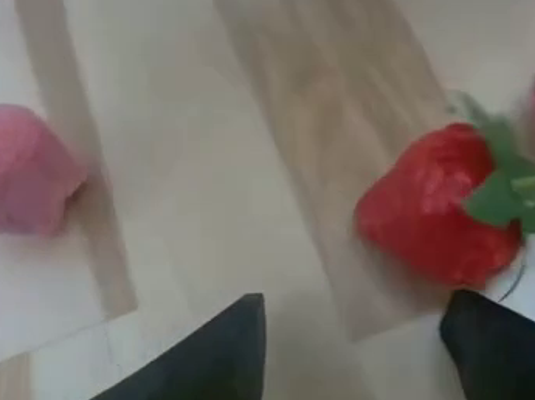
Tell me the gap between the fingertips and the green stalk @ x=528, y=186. 1.6 in
